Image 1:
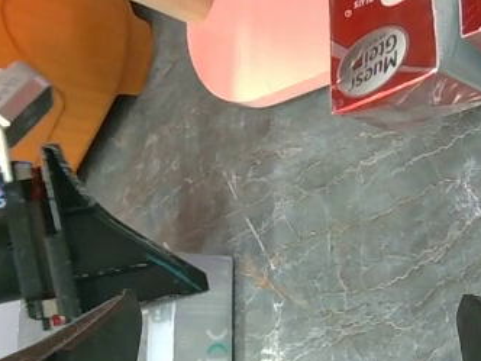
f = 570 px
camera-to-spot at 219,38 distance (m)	0.393
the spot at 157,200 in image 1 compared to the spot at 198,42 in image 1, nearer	spot at 198,42 in image 1
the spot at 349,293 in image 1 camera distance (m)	0.300
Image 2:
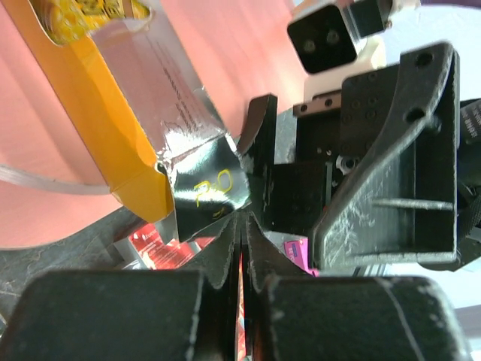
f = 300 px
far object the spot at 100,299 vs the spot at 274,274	spot at 274,274
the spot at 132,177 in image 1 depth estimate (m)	0.531
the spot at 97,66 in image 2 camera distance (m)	0.111
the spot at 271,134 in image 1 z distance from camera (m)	0.378
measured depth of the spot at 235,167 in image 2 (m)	0.149
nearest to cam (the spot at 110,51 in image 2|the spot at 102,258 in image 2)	spot at 110,51 in image 2
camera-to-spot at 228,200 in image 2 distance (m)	0.146
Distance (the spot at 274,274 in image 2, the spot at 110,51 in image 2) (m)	0.103
